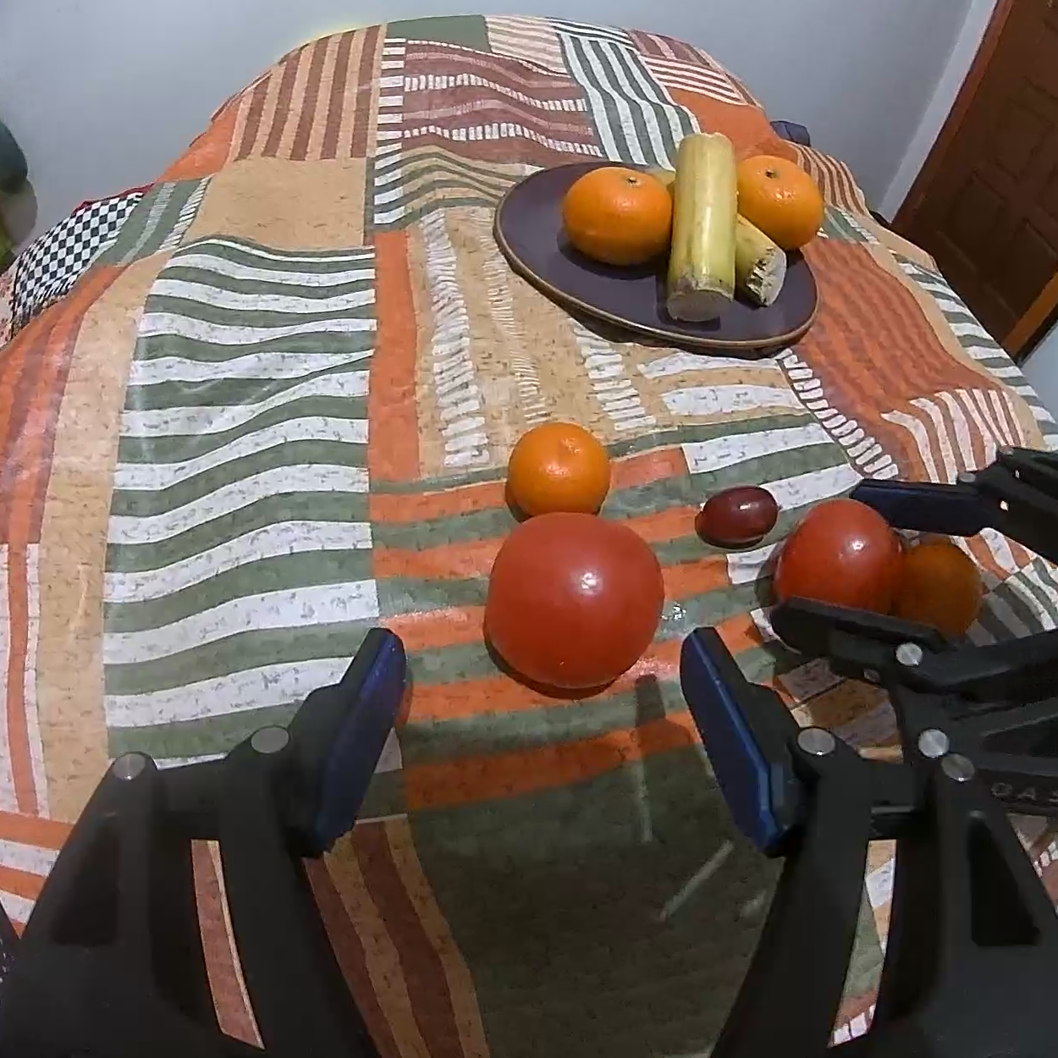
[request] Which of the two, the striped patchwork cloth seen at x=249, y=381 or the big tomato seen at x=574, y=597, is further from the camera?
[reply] the striped patchwork cloth
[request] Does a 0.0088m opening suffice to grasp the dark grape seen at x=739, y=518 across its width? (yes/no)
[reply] no
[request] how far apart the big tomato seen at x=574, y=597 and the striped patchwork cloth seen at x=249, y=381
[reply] approximately 0.174m
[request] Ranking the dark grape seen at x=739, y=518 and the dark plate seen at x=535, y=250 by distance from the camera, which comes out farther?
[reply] the dark plate
